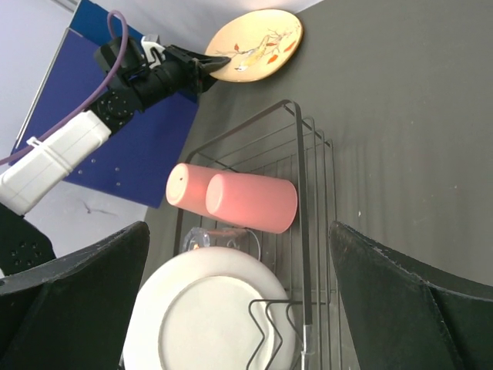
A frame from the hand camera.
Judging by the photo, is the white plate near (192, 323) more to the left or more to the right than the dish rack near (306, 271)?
left
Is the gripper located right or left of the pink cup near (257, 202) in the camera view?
left
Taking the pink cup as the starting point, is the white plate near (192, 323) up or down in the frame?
down
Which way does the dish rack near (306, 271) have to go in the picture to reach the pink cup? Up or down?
up
